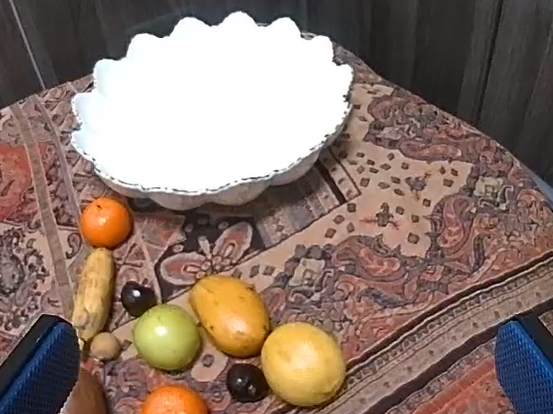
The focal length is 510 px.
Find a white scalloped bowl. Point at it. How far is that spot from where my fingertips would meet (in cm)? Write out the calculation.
Where the fingertips would meet: pixel (290, 308), depth: about 12.9 cm
White scalloped bowl: pixel (221, 113), depth: about 56.0 cm
Ahead = object depth - fingertip depth = 56.0 - 12.9 = 43.1 cm
Right of the fingertips: about -7.3 cm
Down from the fingertips: about -9.8 cm
Straight-line distance = sqrt(ahead^2 + right^2 + down^2) = sqrt(43.1^2 + (-7.3)^2 + (-9.8)^2) = 44.8 cm
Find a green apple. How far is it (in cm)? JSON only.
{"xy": [166, 336], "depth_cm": 33.9}
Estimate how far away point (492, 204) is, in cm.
45.2
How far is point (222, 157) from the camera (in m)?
0.515
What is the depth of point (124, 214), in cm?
44.2
